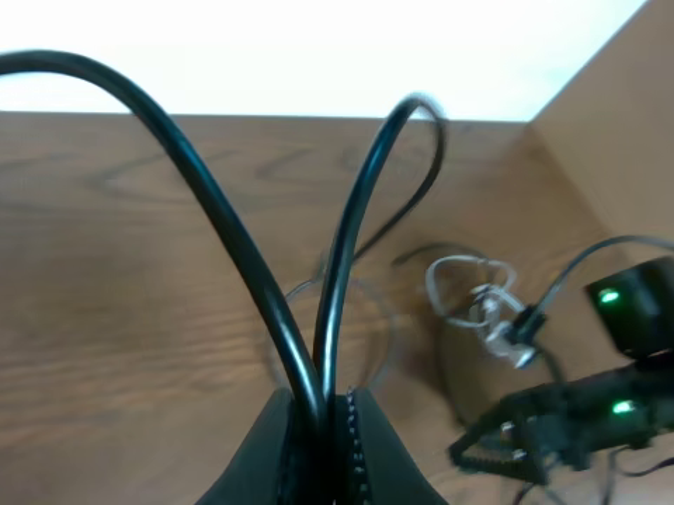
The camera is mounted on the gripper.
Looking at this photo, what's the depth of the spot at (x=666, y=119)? 78.5cm.
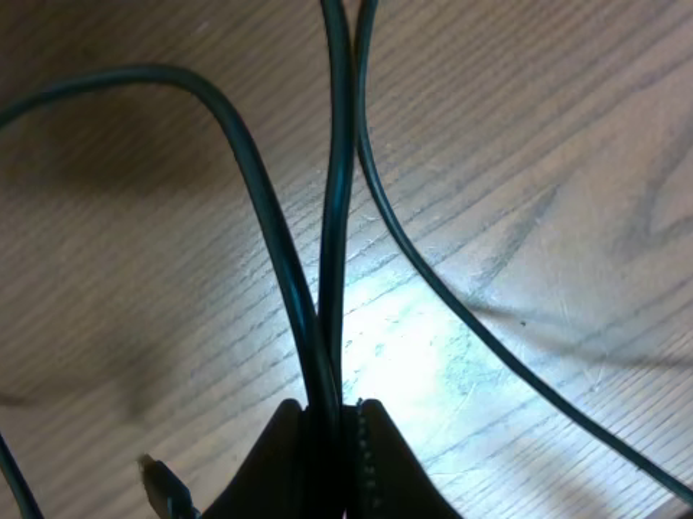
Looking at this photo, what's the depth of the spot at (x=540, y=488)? 23.1cm.
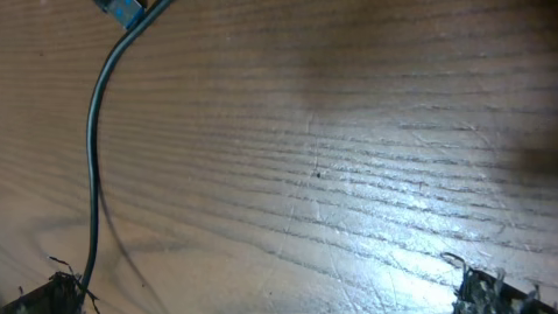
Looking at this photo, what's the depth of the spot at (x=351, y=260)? 15.0cm.
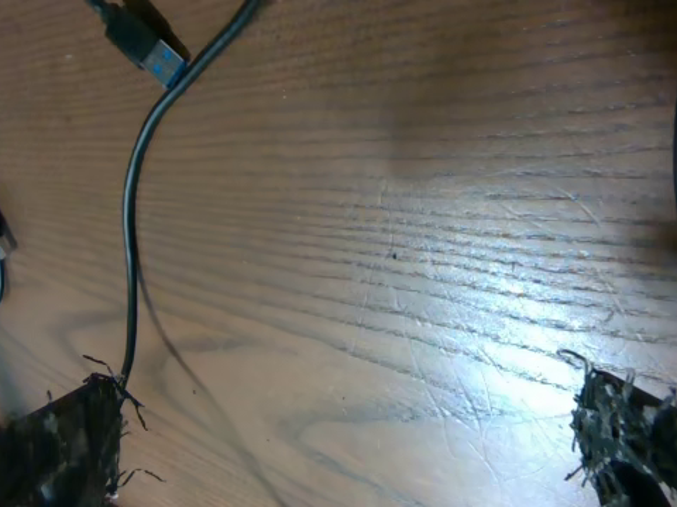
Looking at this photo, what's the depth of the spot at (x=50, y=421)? 7.8cm.
